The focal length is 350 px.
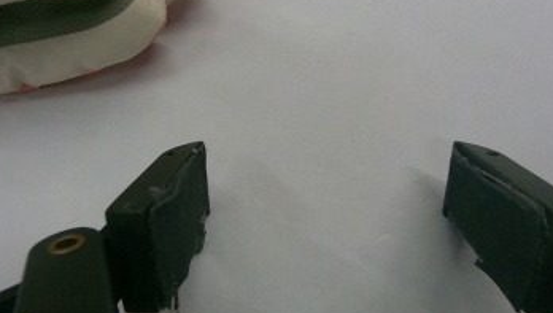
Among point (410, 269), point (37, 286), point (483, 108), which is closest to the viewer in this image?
point (37, 286)

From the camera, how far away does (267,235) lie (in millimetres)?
117

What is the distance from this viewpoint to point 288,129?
0.121 metres

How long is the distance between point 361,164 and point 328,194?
17 millimetres

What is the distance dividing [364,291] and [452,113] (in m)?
0.073

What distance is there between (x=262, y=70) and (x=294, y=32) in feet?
0.096

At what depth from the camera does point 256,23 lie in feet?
0.524

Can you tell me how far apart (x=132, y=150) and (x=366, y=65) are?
3.89 inches

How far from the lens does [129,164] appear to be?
0.112 metres

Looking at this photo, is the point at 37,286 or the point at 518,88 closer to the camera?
the point at 37,286

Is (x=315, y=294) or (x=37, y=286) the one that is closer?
(x=37, y=286)

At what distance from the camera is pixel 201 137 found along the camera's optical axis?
0.391 feet

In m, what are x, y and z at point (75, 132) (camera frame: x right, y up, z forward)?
(-0.068, 0.008, 0.120)

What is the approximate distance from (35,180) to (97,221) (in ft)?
0.083

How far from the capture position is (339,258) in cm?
11.3

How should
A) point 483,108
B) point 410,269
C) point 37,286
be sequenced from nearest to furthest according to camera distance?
point 37,286 < point 410,269 < point 483,108

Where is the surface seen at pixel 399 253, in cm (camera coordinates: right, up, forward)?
(3.4, -2.7, 9.5)

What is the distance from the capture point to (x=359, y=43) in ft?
0.503

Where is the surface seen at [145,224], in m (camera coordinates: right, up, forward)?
(-0.024, -0.013, 0.065)

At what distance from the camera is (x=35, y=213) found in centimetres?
10.2

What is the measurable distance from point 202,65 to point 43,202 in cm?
7.7

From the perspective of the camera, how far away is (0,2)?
0.355ft
